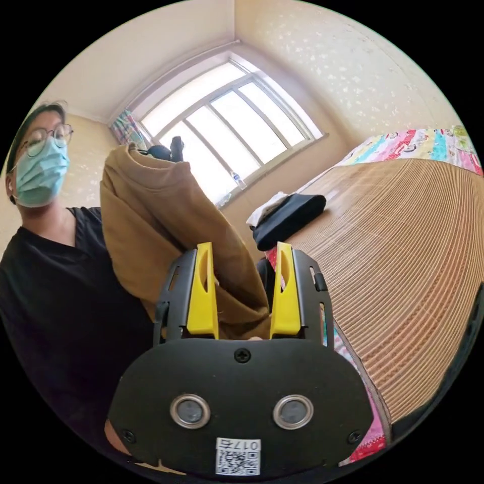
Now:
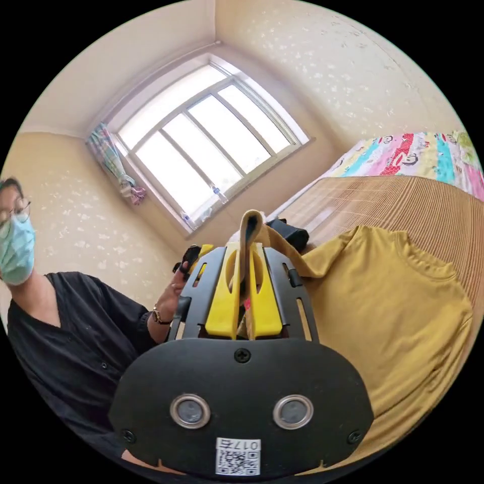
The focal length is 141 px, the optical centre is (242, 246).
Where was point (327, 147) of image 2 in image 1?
[339, 143]
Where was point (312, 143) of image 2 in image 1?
[325, 139]
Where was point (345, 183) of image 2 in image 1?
[354, 168]
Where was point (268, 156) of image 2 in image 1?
[285, 148]
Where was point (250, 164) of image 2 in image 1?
[267, 155]
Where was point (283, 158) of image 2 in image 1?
[298, 150]
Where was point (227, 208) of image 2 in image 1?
[246, 193]
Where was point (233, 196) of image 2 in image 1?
[251, 183]
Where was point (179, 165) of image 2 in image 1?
[201, 153]
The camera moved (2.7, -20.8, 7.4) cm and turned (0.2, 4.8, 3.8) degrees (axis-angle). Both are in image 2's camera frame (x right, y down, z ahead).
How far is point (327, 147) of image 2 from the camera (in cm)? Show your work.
Match in image 1: (339, 143)
Lens distortion: too large to triangulate
Depth ≈ 141.7 cm
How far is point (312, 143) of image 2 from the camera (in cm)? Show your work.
Match in image 1: (325, 139)
Lens distortion: too large to triangulate
Depth ≈ 141.7 cm
